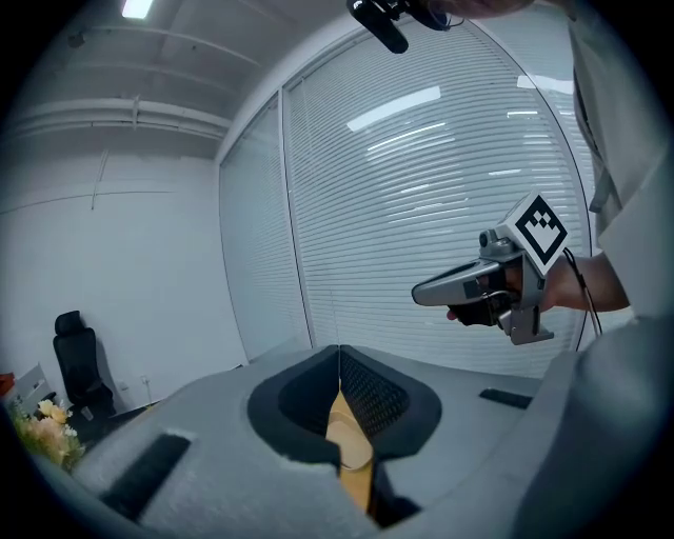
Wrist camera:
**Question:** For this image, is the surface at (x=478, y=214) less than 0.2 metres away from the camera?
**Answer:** No

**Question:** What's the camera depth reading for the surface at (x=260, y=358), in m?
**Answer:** 1.23 metres

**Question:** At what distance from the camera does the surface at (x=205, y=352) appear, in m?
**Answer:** 1.23 metres

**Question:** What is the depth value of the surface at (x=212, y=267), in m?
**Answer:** 1.37 metres

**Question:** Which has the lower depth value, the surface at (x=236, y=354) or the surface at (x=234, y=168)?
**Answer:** The surface at (x=234, y=168)

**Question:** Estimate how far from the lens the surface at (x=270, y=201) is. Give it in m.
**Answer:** 0.81 metres

